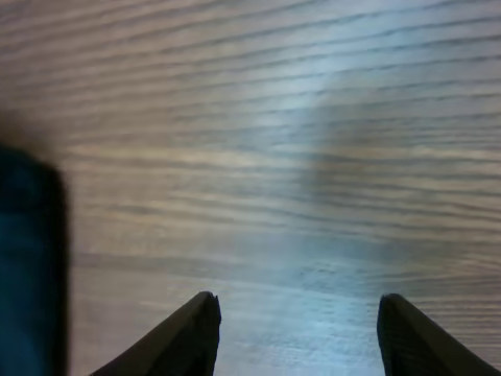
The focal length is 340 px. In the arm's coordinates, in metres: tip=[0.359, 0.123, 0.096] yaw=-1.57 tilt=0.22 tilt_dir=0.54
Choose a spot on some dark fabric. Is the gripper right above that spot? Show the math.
Dark fabric: pixel (16, 269)
Going straight down, the gripper lands at: (319, 204)
Error right in the image ≈ -0.194 m
Error up in the image ≈ -0.048 m
Image right, in the arm's axes = (cos(yaw), sin(yaw)) = (cos(-1.57), sin(-1.57)) = (0.001, -1.000)
Image up, in the arm's axes = (-sin(yaw), cos(yaw)) = (1.000, 0.001)
Move = error right × image right + error up × image up = -0.194 × (0.001, -1.000) + (-0.048) × (1.000, 0.001) = (-0.048, 0.194) m
New position = tip + move = (0.359, 0.123) + (-0.048, 0.194) = (0.311, 0.317) m
Length of the move = √((-0.048)² + 0.194²) = 0.200 m
Lined up (within 0.02 m)? 0.200 ≥ 0.02, so no
